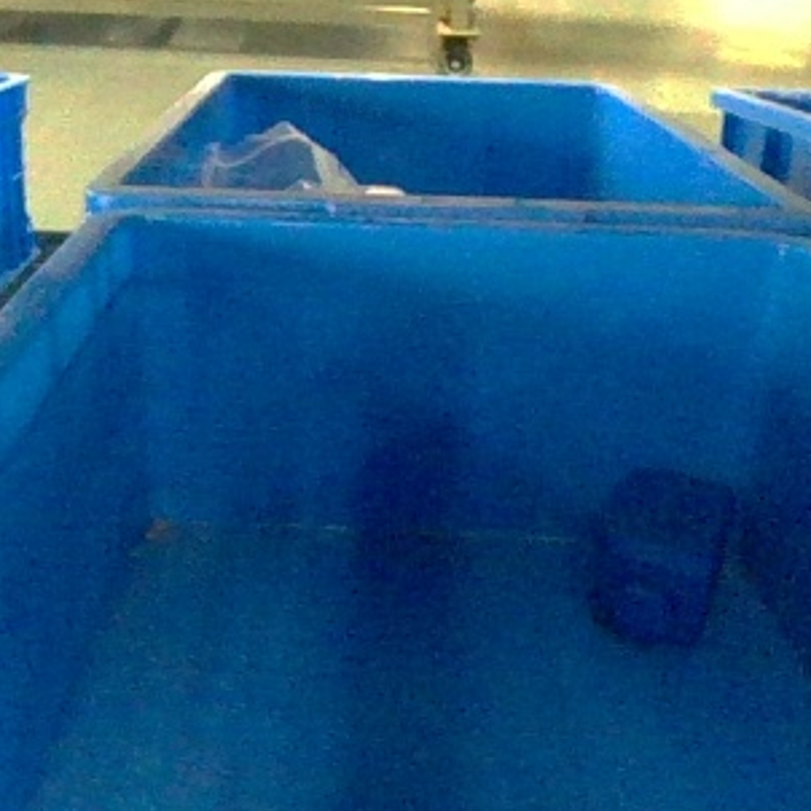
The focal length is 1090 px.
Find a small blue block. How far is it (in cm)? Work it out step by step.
Pixel: (664, 519)
Edge pixels: (599, 543), (717, 571)
Size in the image = √((717 − 599)² + (571 − 543)²) = 121 px
Actual size ≈ 4.8 cm
Distance = focal length × actual size ÷ size in the image = 1090 × 4.8 ÷ 121 = 43.2 cm
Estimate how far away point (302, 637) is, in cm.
46.0
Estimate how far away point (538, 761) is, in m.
0.401
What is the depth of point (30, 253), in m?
0.969
